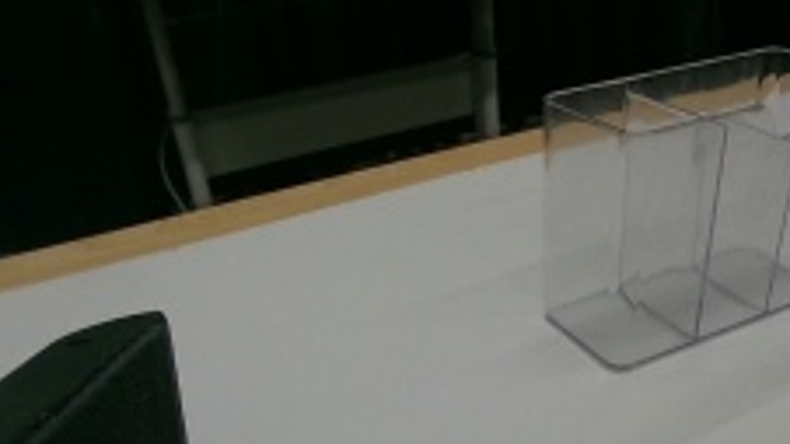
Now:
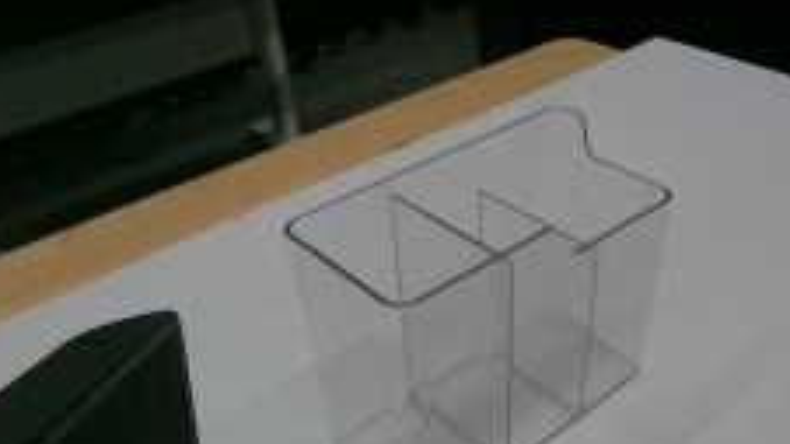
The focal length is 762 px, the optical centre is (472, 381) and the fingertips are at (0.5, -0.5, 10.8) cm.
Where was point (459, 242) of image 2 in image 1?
[677, 113]
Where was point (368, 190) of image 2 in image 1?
[608, 88]
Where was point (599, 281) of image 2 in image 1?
out of view
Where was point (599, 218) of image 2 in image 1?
out of view
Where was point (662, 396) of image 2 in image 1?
out of view
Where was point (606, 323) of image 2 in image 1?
out of view
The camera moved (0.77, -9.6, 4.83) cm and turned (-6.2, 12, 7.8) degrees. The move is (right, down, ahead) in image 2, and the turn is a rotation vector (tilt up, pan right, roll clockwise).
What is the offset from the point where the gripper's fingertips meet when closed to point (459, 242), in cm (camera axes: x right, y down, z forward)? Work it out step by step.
In image 1: (677, 113)
Lens distortion: small
Without the rotation = (677, 113) rotated by (6.2, -12, -7.8) degrees = (474, 10)
Shift in y = 10 − 242 = -232 px
Pixels from centre = 10 − 381 = -371 px
Depth = (focal length × move down − pixels from centre × move ahead) / shift = (762 × (-9.6) − (-371) × 4.83) / (-232) = (-7315.2 − (-1791.93)) / (-232) = -5523.27 / (-232) = 23.8 cm
Right of the camera = (x − centre x) × depth / focal length = (459 − 472) × 23.8 / 762 = -0.4 cm
Down from the camera = (y − centre y) × depth / focal length = (242 − 381) × 23.8 / 762 = -4.3 cm
Offset = (right, down, depth) − fingertips = (-0.4, -4.3, 23.8) − (0.5, -0.5, 10.8) = (-0.9, -3.8, 13.0) cm
Is that point where the fingertips would close? no
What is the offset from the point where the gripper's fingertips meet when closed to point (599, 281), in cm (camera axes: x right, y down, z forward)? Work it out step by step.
In image 1: out of view, so can't triangulate
Depth ≈ 27.0 cm
Right of the camera = (x − centre x) × depth / focal length = (599 − 472) × 27.0 / 762 = 4.5 cm
Down from the camera = (y − centre y) × depth / focal length = (281 − 381) × 27.0 / 762 = -3.5 cm
Offset = (right, down, depth) − fingertips = (4.5, -3.5, 27.0) − (0.5, -0.5, 10.8) = (4.0, -3.0, 16.2) cm
Is that point where the fingertips would close? no
